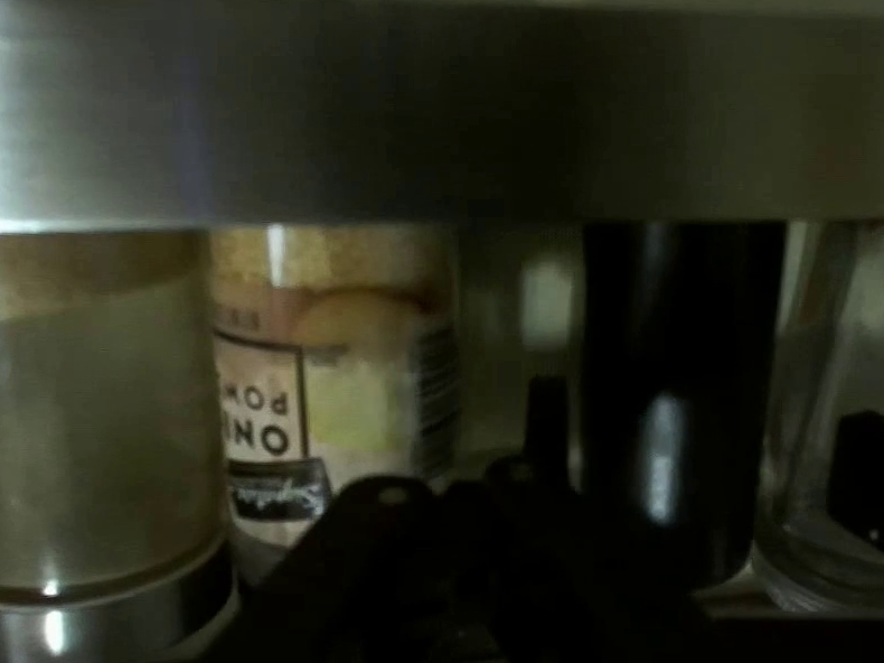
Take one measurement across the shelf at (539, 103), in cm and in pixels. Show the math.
Actual size ≈ 2.3 cm
Edges: (539, 9), (539, 218)
Size in the image = 218 − 9 = 209 px
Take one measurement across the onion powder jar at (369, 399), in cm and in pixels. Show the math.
Actual size ≈ 4.0 cm
Edges: (221, 407), (459, 395)
Size in the image = √((459 − 221)² + (407 − 395)²) = 238 px
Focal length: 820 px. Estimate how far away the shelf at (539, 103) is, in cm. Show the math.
Depth = focal length × actual size / size in the image = 820 × 2.3 / 209 = 9.0 cm
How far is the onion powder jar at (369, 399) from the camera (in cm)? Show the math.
Depth = focal length × actual size / size in the image = 820 × 4.0 / 238 = 13.8 cm
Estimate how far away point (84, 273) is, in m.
0.125
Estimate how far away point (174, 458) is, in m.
0.141
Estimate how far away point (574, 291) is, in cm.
18.2
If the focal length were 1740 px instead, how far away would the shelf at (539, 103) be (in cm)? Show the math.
Depth = focal length × actual size / size in the image = 1740 × 2.3 / 209 = 19.1 cm
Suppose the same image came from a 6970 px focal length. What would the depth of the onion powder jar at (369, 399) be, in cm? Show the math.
Depth = focal length × actual size / size in the image = 6970 × 4.0 / 238 = 117.1 cm
